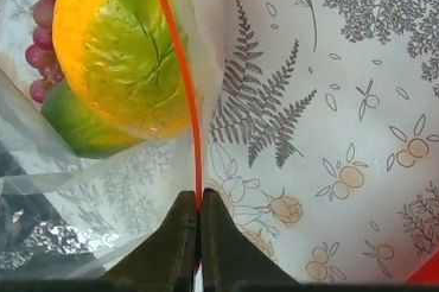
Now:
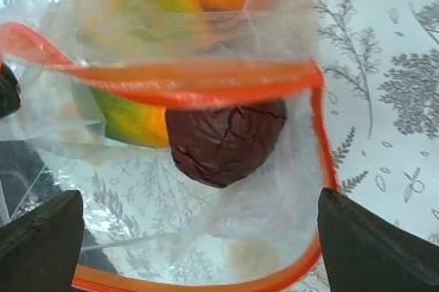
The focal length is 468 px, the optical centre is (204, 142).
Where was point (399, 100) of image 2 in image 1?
[344, 2]
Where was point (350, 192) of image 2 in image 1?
[299, 116]
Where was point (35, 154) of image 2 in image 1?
out of view
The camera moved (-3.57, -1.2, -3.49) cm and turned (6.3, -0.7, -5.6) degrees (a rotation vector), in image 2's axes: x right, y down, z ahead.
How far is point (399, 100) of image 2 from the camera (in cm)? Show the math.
In image 1: (344, 2)
Lens distortion: small
Without the rotation = (344, 2) rotated by (-6.3, 0.7, 5.6) degrees = (357, 70)
Shift in x = 357 - 399 = -42 px
Pixels from centre = 357 - 204 = 153 px
Depth = (focal length * move right - pixels from centre * move ahead) / shift = (468 * (-3.57) - 153 * (-3.49)) / (-42) = (-1670.76 - (-533.97)) / (-42) = -1136.79 / (-42) = 27.1 cm
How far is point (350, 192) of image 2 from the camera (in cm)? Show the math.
In image 1: (299, 116)
Lens distortion: small
Without the rotation = (299, 116) rotated by (-6.3, 0.7, 5.6) degrees = (305, 177)
Shift in x = 305 - 350 = -45 px
Pixels from centre = 305 - 204 = 101 px
Depth = (focal length * move right - pixels from centre * move ahead) / shift = (468 * (-3.57) - 101 * (-3.49)) / (-45) = (-1670.76 - (-352.49)) / (-45) = -1318.27 / (-45) = 29.3 cm
